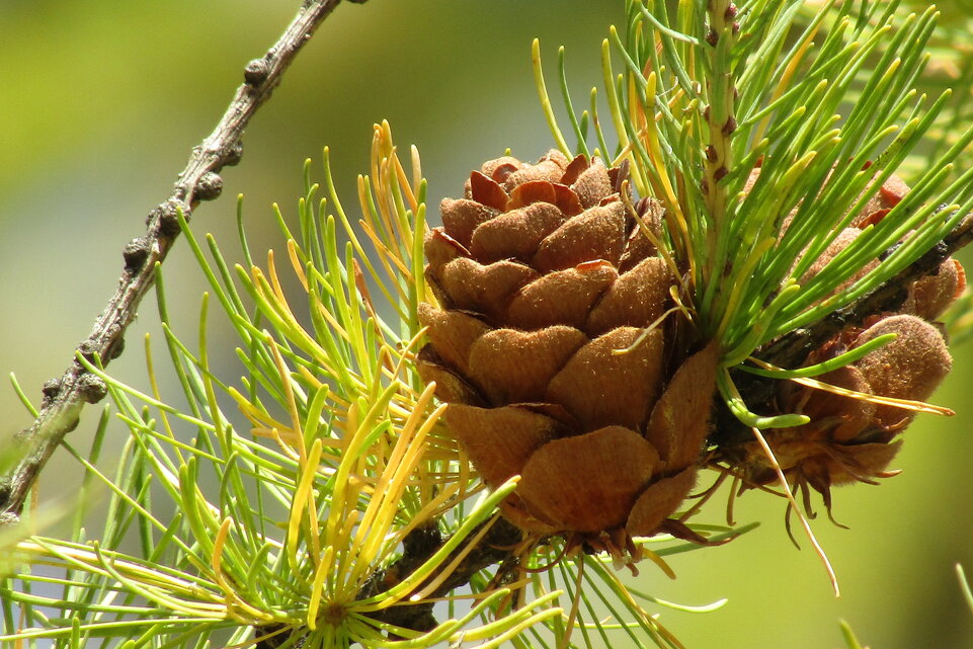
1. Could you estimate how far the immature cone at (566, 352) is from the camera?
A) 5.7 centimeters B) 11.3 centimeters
B
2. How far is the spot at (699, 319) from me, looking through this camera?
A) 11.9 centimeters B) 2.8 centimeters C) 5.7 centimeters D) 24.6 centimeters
A
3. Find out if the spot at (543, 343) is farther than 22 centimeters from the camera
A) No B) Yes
A
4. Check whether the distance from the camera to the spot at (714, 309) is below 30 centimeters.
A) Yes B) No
A
